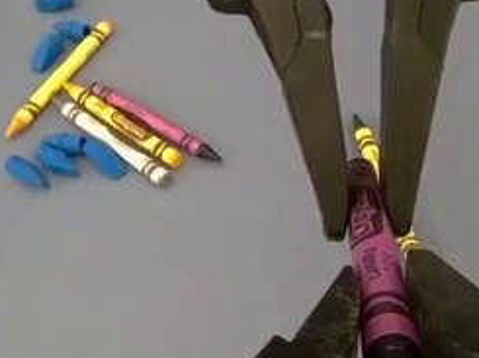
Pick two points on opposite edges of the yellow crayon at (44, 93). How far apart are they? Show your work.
Real span ≈ 9.1 cm
Opposite edges: (6, 137), (109, 22)
Apparent span = √((109 - 6)² + (137 - 22)²) = 154 px
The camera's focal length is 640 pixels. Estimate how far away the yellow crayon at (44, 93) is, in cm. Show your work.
Depth = focal length × real span / apparent span = 640 × 9.1 / 154 = 37.8 cm
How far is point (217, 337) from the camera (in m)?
0.286
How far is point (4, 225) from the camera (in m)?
0.322
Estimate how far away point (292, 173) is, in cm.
32.8
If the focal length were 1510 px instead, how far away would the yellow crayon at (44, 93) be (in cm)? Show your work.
Depth = focal length × real span / apparent span = 1510 × 9.1 / 154 = 89.2 cm
